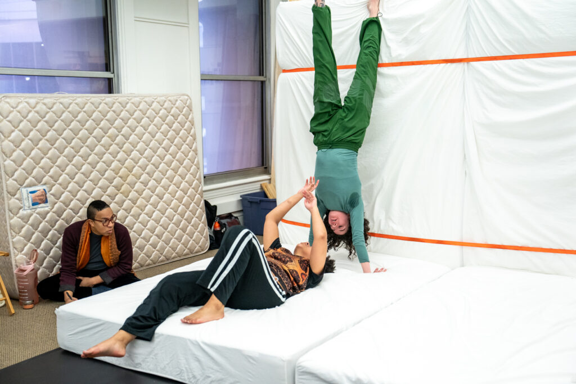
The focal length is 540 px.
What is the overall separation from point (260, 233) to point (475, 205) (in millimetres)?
2404

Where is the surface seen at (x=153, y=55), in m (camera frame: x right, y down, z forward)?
(-1.06, -1.08, 4.24)

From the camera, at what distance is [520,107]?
2842mm

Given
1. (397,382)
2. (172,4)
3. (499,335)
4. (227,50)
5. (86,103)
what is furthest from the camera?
(227,50)

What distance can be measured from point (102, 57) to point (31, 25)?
0.55m

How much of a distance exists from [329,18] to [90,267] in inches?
81.5

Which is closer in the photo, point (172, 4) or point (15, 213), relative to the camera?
point (15, 213)

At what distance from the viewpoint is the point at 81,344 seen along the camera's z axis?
2.41 m

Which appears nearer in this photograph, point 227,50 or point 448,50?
point 448,50

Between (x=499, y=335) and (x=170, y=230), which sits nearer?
(x=499, y=335)

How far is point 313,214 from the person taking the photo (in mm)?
2553

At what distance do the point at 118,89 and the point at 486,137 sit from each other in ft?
8.78

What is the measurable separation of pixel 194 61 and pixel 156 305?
2862 mm

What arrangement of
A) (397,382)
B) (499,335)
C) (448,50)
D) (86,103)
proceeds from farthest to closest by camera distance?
(86,103), (448,50), (499,335), (397,382)

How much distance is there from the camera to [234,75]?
5.23 metres

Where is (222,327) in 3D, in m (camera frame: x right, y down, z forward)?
(-0.26, 0.54, 2.14)

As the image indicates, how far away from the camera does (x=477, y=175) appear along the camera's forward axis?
117 inches

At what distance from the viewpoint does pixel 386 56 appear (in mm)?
3186

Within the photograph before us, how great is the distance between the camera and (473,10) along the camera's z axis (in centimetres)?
292

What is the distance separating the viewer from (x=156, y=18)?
423 centimetres

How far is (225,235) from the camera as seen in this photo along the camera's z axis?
7.41 feet

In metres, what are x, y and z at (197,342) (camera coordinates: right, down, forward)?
(-0.35, 0.58, 2.08)

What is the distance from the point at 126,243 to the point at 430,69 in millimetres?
2062
